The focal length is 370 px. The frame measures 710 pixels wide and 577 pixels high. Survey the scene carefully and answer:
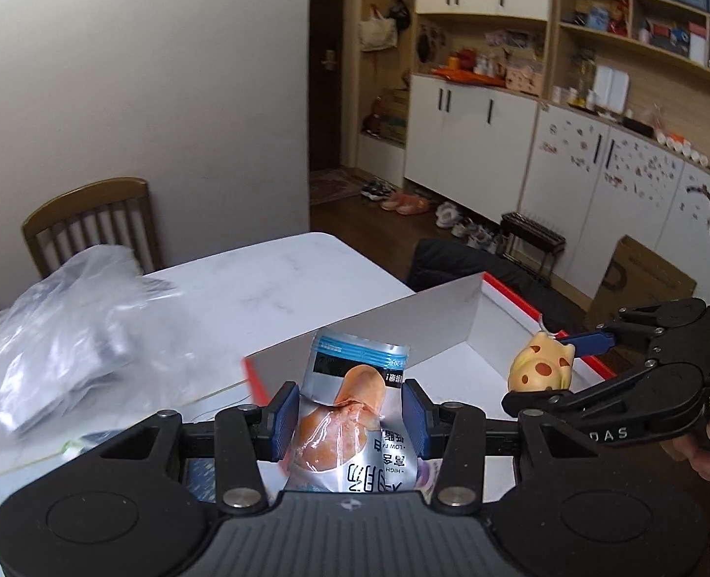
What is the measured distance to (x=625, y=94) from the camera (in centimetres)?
131.4

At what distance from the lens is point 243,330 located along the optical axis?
1.519 feet

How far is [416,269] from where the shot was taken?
2.124ft

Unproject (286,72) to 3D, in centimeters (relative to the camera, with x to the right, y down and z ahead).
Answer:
(-23.1, -74.3, 108.7)

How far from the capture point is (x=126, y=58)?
2.510ft

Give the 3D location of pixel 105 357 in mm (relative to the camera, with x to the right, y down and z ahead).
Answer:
(-250, 67, 301)

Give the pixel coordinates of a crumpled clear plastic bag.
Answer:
(55, 333)

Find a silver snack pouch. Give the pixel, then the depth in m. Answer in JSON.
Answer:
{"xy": [349, 431], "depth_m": 0.133}

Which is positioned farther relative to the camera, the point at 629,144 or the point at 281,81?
the point at 629,144

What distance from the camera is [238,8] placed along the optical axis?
870mm

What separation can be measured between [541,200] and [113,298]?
198.4 cm

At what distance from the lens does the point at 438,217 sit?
2.428 metres

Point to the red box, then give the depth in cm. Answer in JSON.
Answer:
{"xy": [457, 313], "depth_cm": 41.1}

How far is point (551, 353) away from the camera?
235 mm

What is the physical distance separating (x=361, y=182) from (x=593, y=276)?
199.5 cm

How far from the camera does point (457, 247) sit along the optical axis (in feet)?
1.958

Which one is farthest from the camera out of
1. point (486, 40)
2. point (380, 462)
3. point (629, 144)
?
point (486, 40)

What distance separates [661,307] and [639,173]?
1.604m

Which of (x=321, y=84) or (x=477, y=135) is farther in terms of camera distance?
(x=321, y=84)

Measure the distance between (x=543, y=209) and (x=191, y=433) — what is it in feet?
6.714

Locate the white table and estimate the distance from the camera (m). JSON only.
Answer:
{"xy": [266, 279], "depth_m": 0.558}
